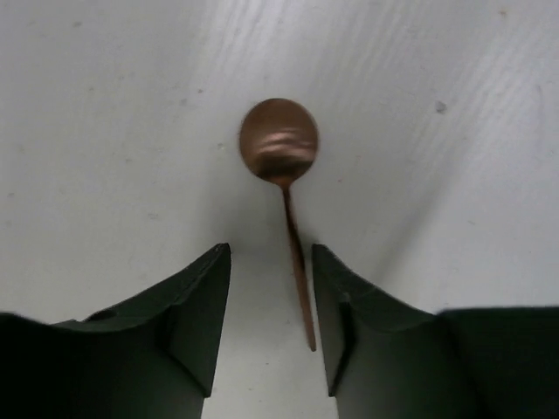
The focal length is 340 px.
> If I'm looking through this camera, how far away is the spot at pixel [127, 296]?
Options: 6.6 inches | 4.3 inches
6.6 inches
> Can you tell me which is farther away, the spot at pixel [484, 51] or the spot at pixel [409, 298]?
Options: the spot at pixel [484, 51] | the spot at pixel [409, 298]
the spot at pixel [409, 298]
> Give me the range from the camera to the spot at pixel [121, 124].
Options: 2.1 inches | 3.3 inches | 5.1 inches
5.1 inches
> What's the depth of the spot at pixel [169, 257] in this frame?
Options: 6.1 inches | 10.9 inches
6.1 inches
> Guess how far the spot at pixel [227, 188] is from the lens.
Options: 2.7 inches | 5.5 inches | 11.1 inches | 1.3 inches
5.5 inches
